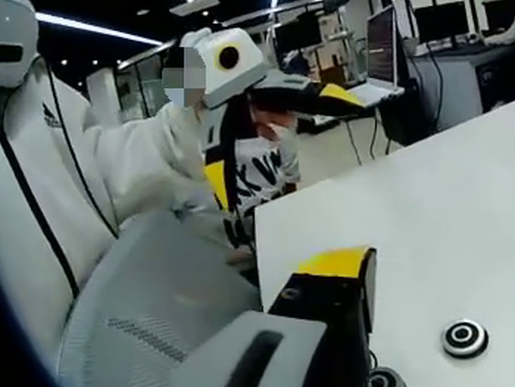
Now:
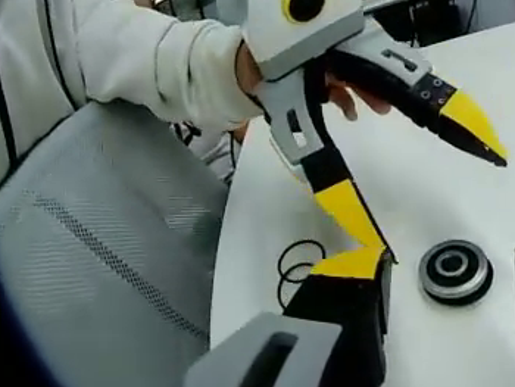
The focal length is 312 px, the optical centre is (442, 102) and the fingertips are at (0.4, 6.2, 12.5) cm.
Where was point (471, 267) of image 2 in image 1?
[474, 334]
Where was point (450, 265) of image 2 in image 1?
[461, 334]
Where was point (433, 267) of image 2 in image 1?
[450, 336]
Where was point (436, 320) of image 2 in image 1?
[453, 370]
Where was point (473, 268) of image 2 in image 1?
[475, 335]
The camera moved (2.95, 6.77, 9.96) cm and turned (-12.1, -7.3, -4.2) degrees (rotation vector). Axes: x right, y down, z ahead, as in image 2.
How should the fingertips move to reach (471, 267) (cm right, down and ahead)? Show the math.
Same point in image 1: (474, 334)
Lens distortion: noticeable, but triangulation still works here
With the camera's turn undone = (474, 334) rotated by (12.1, 7.3, 4.2) degrees = (495, 250)
Disparity in x = 495 - 471 = 24 px
Pixels from centre = 495 - 442 = 53 px
Depth = (focal length * move right - pixels from centre * move ahead) / disparity = (312 * 2.95 - 53 * 9.96) / 24 = (920.4 - 527.88) / 24 = 392.52 / 24 = 16.4 cm
Right of the camera ≈ 1.7 cm
Down from the camera ≈ 9.7 cm
Offset = (right, down, depth) - fingertips = (1.7, 9.7, 16.4) - (0.4, 6.2, 12.5) = (1.3, 3.5, 3.9) cm
Is that point where the fingertips would close? no
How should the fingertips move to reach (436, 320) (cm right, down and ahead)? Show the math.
Same point in image 1: (453, 370)
Lens distortion: too large to triangulate
Depth ≈ 14.8 cm
Right of the camera ≈ -0.4 cm
Down from the camera ≈ 12.6 cm
Offset = (right, down, depth) - fingertips = (-0.4, 12.6, 14.8) - (0.4, 6.2, 12.5) = (-0.8, 6.4, 2.3) cm
Is that point where the fingertips would close? no
